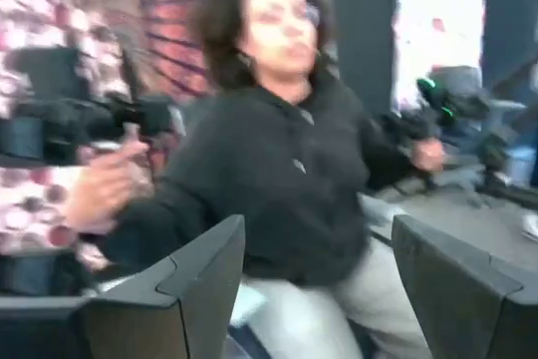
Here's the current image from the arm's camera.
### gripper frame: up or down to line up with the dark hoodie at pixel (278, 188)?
down

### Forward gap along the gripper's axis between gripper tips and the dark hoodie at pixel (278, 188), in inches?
13.9 in

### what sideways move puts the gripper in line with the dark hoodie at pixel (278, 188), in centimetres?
3.8 cm to the left

